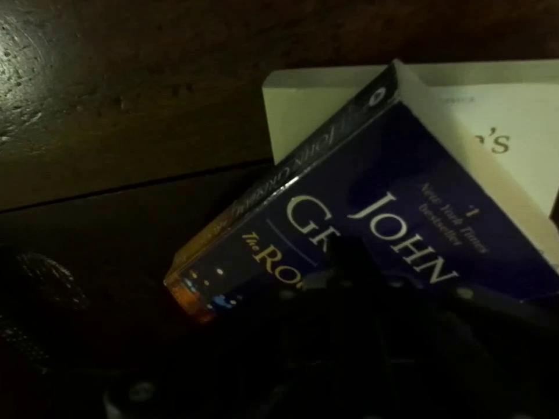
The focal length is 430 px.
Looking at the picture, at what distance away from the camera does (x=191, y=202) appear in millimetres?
291

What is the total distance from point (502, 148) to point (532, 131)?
0.48 inches

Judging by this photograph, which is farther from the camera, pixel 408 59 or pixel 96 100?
pixel 96 100

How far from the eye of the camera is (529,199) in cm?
18.6

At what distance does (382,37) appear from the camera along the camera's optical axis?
0.195m

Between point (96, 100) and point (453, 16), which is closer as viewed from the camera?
point (453, 16)

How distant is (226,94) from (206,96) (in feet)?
0.042

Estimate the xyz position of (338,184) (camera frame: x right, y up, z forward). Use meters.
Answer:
(0.023, 0.010, 0.167)

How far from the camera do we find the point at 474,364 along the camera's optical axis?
86 mm

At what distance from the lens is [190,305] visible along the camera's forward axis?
0.258 m

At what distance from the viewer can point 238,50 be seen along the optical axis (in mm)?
220

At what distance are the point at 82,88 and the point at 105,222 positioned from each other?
0.110 m

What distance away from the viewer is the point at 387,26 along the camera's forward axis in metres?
0.192

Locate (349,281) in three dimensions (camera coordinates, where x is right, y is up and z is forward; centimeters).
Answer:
(2.1, -2.2, 13.1)

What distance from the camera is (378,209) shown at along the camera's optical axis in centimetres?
16.8

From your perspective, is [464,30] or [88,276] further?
[88,276]

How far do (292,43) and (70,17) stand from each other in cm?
13.1
